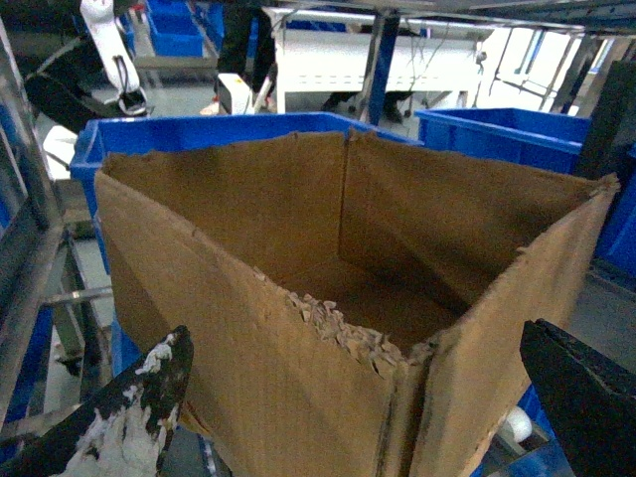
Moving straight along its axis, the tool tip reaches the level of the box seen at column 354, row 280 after 35.8 centimeters.
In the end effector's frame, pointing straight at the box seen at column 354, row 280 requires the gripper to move down.
